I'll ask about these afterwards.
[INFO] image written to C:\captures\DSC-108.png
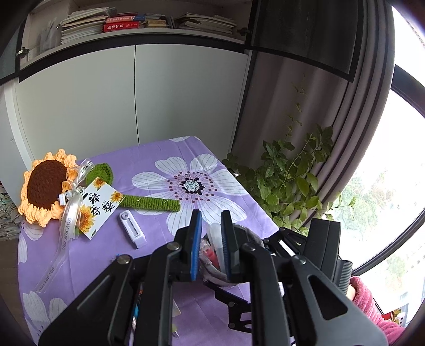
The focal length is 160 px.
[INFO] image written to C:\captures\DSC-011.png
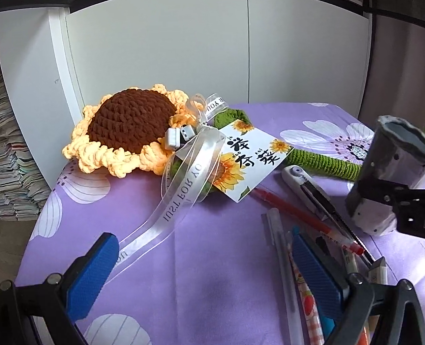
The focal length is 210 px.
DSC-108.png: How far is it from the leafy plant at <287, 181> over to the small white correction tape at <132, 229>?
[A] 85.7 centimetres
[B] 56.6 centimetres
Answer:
[B] 56.6 centimetres
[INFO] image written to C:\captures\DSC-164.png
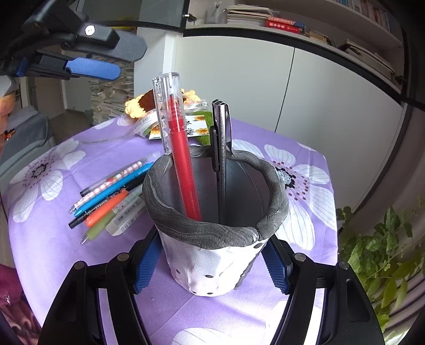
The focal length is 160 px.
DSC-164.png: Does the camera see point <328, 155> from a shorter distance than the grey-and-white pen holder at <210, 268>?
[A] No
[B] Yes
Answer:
[A] No
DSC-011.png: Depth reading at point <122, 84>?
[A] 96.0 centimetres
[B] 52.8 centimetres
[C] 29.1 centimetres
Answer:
[B] 52.8 centimetres
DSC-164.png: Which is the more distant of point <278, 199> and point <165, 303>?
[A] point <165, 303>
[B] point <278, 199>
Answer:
[A] point <165, 303>
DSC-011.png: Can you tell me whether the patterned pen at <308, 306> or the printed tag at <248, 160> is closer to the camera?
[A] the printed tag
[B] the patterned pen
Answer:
[B] the patterned pen
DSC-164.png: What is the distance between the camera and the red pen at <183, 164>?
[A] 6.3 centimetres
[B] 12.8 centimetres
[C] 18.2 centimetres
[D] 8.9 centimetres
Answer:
[D] 8.9 centimetres
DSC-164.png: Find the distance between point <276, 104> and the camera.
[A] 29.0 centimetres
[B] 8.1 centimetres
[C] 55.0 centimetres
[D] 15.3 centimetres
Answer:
[C] 55.0 centimetres
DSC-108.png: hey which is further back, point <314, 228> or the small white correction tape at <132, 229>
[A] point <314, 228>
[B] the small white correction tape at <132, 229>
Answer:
[B] the small white correction tape at <132, 229>
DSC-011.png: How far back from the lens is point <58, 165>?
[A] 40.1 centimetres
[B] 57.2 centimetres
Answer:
[B] 57.2 centimetres
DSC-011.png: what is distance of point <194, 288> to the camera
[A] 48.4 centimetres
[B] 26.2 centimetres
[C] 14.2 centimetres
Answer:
[C] 14.2 centimetres
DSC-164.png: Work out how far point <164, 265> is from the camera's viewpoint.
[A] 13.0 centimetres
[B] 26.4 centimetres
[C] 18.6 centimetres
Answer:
[A] 13.0 centimetres
